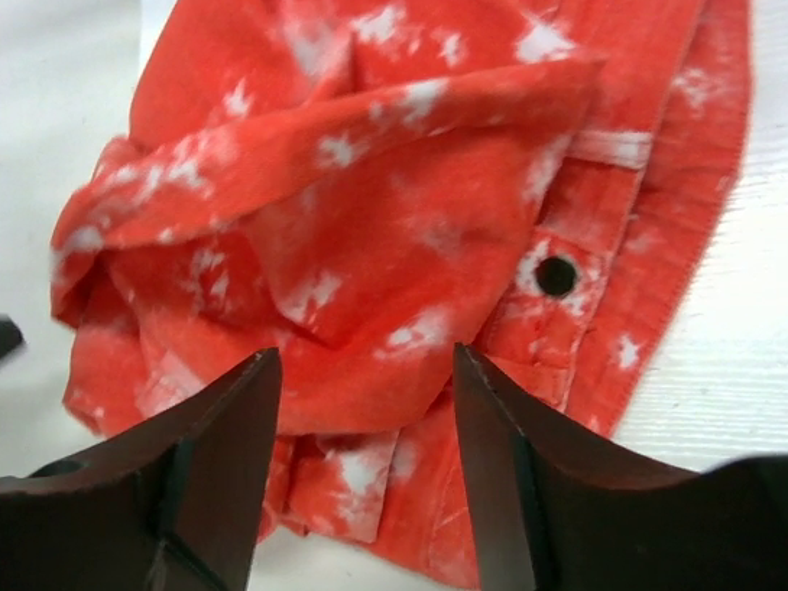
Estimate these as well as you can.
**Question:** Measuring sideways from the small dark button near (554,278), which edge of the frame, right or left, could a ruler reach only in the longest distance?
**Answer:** left

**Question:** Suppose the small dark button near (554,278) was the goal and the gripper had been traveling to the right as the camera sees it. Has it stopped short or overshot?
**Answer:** stopped short

